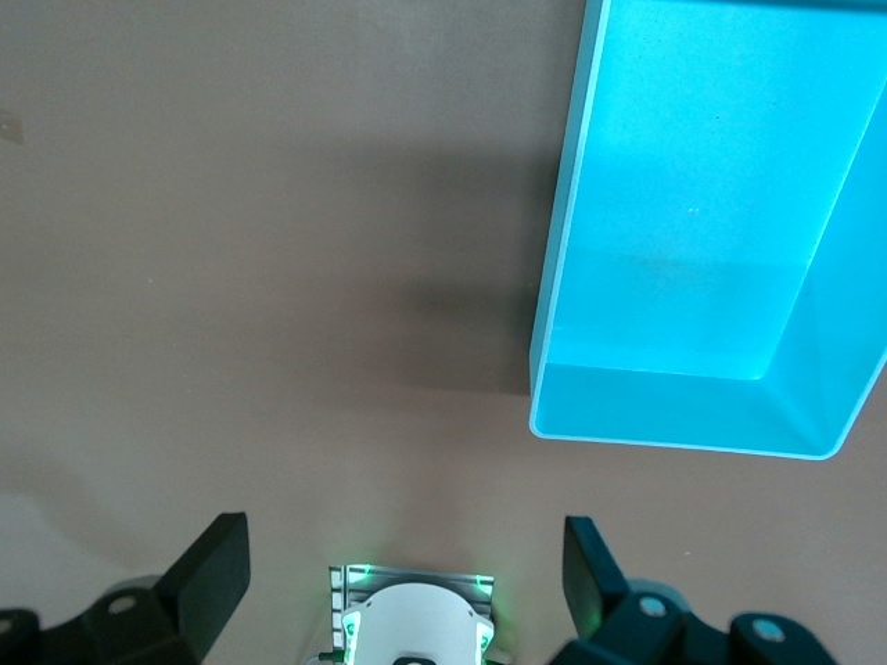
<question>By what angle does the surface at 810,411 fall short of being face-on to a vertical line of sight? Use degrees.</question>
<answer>around 88°</answer>
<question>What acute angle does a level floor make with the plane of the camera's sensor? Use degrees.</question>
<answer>around 27°</answer>
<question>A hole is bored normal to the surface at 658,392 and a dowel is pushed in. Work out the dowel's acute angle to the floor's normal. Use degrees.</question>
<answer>around 87°</answer>
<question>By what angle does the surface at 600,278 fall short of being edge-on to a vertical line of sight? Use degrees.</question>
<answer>around 90°</answer>
